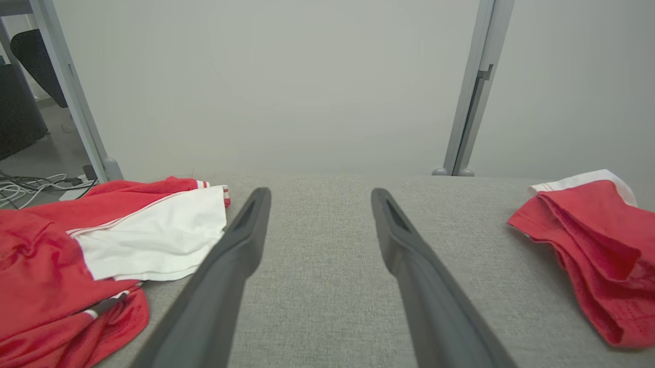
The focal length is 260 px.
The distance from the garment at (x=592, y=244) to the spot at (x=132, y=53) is 86.8 cm.
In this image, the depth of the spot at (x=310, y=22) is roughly 55.4 cm.
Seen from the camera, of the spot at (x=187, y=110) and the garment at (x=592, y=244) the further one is the spot at (x=187, y=110).
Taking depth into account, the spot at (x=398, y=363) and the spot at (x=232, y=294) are 14.9 cm apart.
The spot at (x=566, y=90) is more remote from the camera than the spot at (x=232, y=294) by 50.6 cm.
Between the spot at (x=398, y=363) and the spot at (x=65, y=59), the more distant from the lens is the spot at (x=65, y=59).
